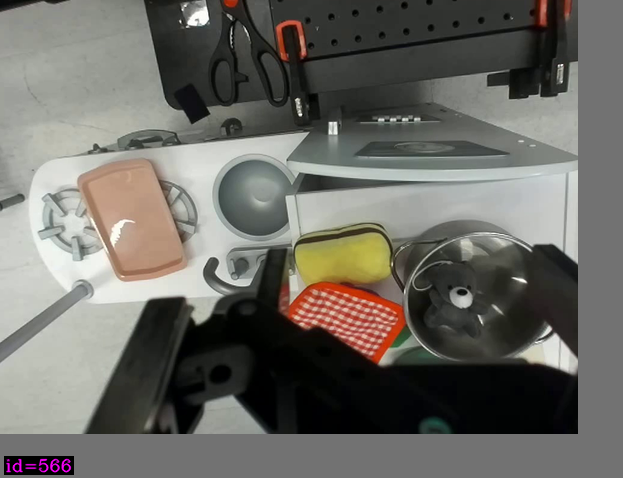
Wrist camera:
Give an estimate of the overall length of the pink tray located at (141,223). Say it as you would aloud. twenty-three centimetres
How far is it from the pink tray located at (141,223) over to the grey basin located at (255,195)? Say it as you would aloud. twenty-one centimetres
